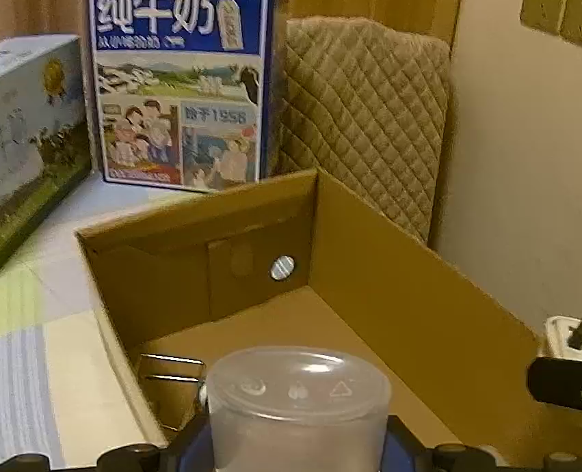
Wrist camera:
Range to pixel x=357, y=91? Roughly is fine. Reply in plain English. 778 mm, roughly.
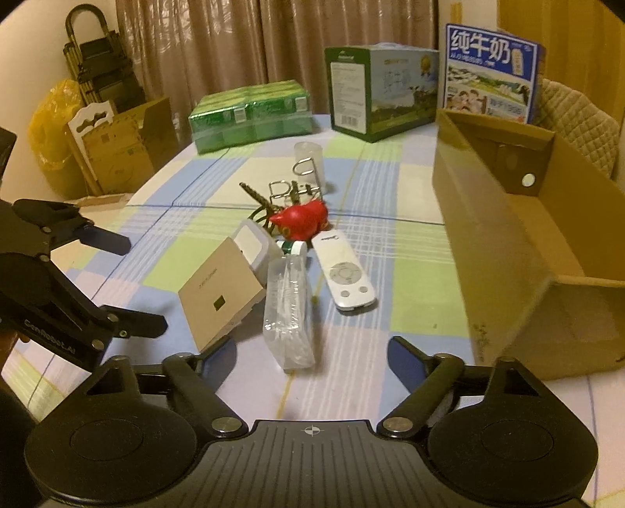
Range to pixel x=283, y=175? Roughly is fine. Reply in plain English. 486 mm, roughly.
